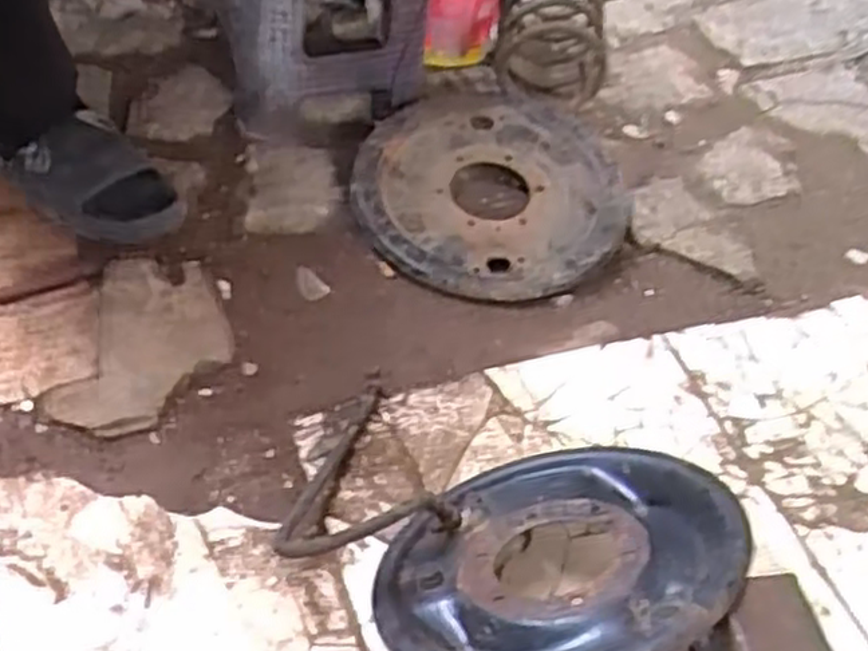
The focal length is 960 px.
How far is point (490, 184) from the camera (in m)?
1.06
